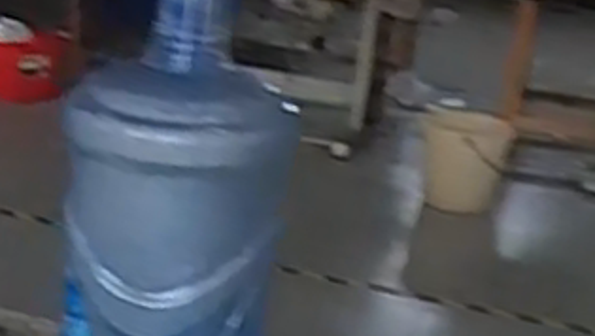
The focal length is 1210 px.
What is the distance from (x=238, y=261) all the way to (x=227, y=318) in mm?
66

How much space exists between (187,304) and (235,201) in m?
0.121

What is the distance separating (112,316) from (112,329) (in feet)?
0.051

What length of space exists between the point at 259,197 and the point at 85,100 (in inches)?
7.88

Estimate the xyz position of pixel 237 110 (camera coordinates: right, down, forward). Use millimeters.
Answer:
(-61, -58, 1222)

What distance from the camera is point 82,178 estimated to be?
1.245 meters

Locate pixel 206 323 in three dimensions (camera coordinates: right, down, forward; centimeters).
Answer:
(-9.5, 16.3, 126.7)

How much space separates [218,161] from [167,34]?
0.458 feet

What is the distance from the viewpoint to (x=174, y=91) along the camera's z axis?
1.216 metres

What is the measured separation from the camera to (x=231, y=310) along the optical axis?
4.131ft

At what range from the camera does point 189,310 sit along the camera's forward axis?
49.29 inches

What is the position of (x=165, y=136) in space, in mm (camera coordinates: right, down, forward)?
(-131, -31, 1204)

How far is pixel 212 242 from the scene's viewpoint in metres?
1.237

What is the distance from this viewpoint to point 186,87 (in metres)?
1.217

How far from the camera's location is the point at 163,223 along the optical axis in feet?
4.075

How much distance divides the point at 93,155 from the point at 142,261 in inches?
4.84

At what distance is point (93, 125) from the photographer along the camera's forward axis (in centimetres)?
120.3

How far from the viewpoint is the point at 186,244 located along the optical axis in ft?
4.075
